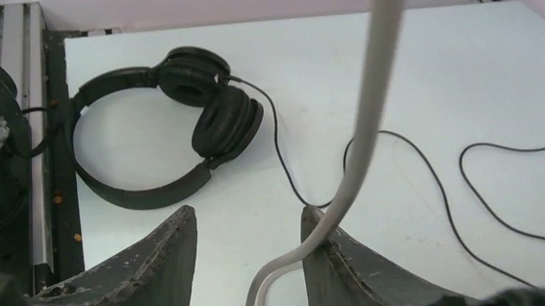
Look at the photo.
### Please tell me the depth of the small black headphones near (193,71) as seen from the camera. Use inches.
15.0 inches

### Lateral offset, tool tip to the small black headphones near (193,71) (inches)?
Left by 2.0 inches

